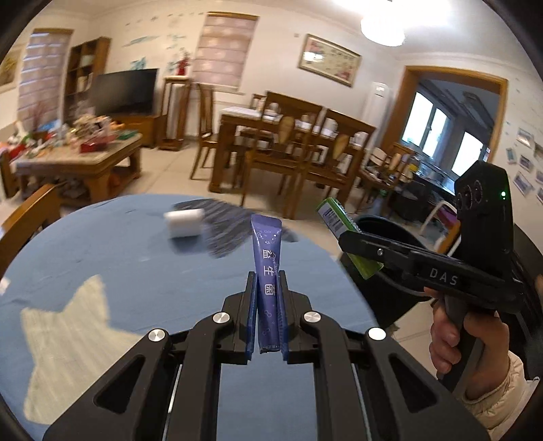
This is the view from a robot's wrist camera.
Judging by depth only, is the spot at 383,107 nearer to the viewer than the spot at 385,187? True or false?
false

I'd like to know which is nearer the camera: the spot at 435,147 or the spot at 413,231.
the spot at 413,231

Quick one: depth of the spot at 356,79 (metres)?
roughly 2.63 m

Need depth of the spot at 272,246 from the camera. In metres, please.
roughly 0.13 m

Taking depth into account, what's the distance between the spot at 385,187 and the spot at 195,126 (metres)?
roughly 2.88 m

